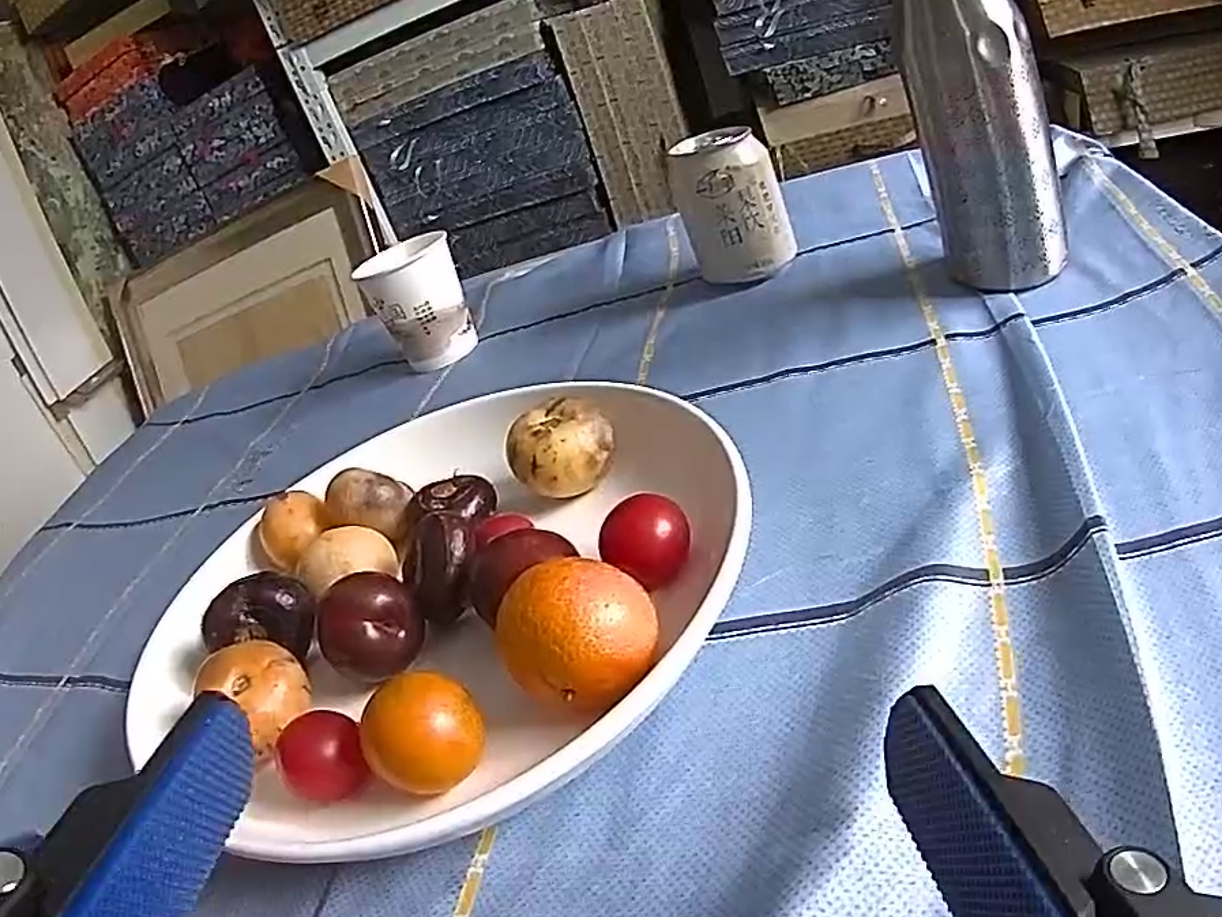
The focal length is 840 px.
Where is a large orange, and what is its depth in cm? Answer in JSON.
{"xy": [578, 623], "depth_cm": 23.1}
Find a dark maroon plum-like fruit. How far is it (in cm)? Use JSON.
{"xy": [365, 617], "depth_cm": 28.5}
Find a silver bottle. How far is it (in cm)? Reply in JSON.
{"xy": [963, 45], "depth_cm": 32.8}
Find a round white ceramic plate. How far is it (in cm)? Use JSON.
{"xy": [669, 451], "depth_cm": 33.2}
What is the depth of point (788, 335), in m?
0.43
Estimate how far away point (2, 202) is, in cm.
134.5
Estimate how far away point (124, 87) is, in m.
1.44
